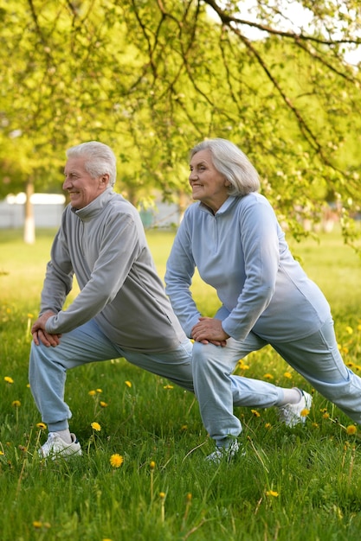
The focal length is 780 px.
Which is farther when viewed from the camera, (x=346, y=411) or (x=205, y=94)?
(x=205, y=94)

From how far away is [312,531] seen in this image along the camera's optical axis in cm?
308

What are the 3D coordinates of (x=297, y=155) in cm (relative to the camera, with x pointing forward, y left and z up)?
(714, -107, 105)

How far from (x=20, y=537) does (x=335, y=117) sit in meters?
6.13

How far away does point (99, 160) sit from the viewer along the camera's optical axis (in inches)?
172

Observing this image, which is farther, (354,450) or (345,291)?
(345,291)

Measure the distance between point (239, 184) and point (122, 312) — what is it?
1.03 meters

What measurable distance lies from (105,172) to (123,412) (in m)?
1.58

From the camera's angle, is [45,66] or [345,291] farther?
[345,291]

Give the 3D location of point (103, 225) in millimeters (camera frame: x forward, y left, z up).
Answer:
(4352, 428, 253)

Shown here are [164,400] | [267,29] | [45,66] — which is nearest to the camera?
[164,400]

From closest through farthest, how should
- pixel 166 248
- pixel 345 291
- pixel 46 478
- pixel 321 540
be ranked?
pixel 321 540 → pixel 46 478 → pixel 345 291 → pixel 166 248

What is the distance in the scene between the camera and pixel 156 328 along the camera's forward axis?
14.9 ft

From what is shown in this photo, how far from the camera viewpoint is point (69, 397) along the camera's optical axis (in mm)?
5297

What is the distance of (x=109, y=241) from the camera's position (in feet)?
14.1

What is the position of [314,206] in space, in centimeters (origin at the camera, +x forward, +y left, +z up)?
(739, -127, 60)

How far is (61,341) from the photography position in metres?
4.45

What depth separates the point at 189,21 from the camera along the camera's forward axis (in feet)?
27.9

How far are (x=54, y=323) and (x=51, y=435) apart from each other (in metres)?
0.61

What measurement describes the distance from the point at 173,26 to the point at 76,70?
4.27 feet

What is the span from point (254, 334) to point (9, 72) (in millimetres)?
7775

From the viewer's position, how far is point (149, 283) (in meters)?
4.52

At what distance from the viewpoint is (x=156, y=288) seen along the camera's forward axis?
4.55m
